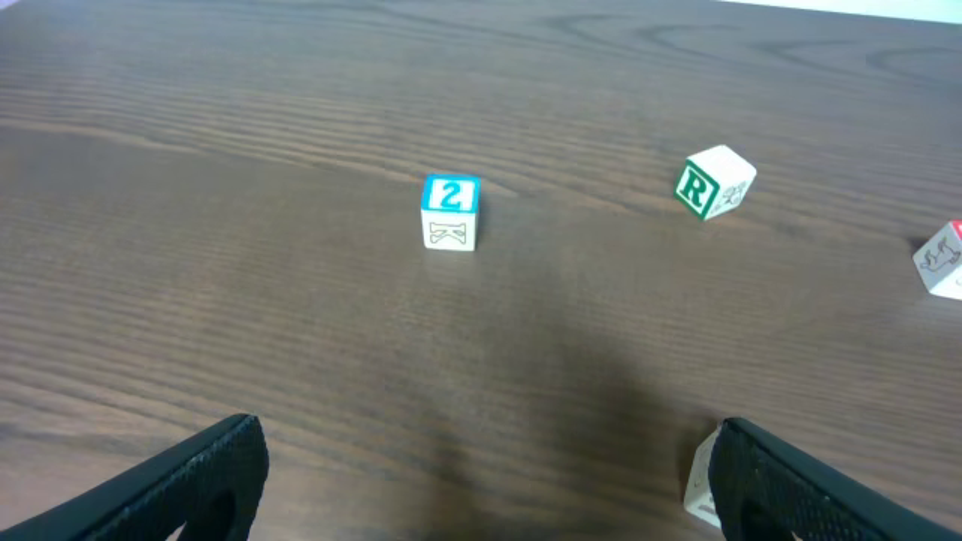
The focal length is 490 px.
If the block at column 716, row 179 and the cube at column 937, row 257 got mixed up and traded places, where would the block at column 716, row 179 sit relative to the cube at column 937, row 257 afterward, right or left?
right
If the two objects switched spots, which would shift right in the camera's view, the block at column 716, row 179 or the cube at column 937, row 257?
the block
